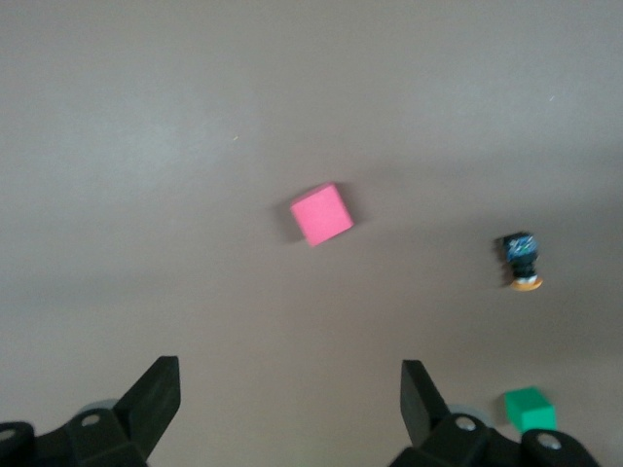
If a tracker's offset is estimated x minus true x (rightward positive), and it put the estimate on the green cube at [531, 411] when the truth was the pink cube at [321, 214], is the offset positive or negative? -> positive
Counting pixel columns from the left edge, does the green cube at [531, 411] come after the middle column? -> yes
